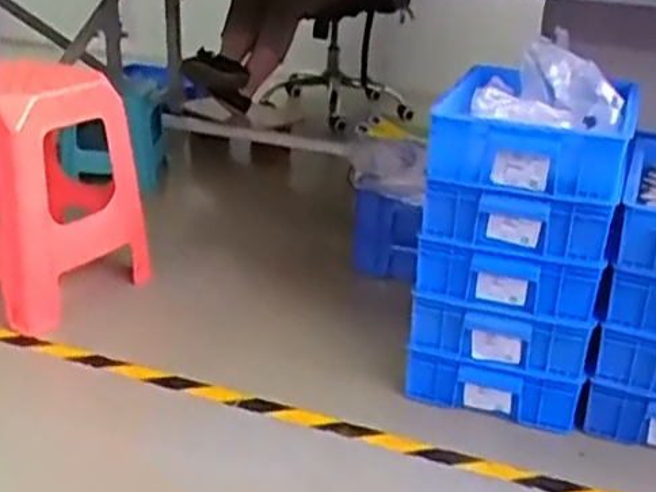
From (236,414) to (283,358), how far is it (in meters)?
0.211

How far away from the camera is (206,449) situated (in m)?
1.467

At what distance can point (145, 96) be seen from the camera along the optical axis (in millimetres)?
2214

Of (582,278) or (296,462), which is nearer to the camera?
(582,278)

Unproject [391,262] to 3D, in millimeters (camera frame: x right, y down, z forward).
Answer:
(134, 35, 1839)

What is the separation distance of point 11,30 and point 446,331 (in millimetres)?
1340

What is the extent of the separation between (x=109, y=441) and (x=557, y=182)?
0.894 metres

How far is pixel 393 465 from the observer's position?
1346 millimetres

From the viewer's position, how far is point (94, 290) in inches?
64.60

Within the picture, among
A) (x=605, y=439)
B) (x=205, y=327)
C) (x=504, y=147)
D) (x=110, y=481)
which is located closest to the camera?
(x=504, y=147)

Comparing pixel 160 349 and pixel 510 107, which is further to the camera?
pixel 160 349

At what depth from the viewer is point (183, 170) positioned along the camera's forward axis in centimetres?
249.1

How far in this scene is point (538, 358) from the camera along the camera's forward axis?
136.8cm

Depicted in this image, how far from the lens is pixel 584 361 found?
1.348 m

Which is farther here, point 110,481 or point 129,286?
point 129,286

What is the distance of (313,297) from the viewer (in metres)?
2.062

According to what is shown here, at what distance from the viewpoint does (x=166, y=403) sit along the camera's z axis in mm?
1465

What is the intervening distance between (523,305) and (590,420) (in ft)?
0.780

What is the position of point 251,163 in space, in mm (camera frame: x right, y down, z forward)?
(-213, -229, 2390)

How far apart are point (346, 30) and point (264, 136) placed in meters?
0.440

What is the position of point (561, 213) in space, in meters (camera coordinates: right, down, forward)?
(0.337, -0.047, 1.248)

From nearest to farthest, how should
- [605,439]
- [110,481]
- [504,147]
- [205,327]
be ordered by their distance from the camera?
[504,147] → [605,439] → [110,481] → [205,327]

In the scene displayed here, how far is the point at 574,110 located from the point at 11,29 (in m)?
1.396
